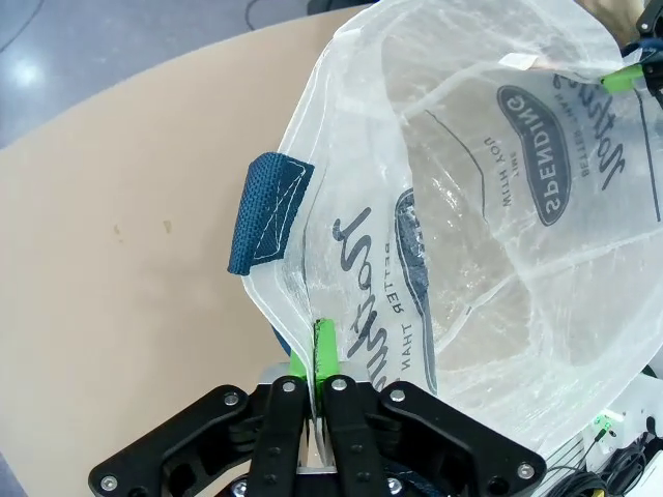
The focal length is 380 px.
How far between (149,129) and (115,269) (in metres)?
0.158

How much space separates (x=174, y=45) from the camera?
1238mm

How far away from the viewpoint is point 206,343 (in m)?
0.369

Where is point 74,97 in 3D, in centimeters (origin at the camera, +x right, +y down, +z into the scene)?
(-101.1, -61.1, 114.5)

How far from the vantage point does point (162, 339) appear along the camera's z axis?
14.21 inches

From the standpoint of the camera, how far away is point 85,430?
1.100 ft

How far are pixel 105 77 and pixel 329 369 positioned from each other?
155.9 centimetres

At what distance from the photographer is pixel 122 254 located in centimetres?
35.8

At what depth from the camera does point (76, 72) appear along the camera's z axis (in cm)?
114.7

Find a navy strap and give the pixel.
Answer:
[267, 210]

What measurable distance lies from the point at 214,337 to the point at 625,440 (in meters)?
0.852

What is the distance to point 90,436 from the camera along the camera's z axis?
13.22 inches

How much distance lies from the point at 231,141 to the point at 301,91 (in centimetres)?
10.0

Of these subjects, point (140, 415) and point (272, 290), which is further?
point (140, 415)

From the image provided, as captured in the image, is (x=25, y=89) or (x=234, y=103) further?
(x=25, y=89)

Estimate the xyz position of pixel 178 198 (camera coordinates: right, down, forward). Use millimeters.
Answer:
(-160, -58, 373)

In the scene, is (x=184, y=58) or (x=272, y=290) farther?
(x=184, y=58)

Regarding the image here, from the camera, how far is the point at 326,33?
41.3cm
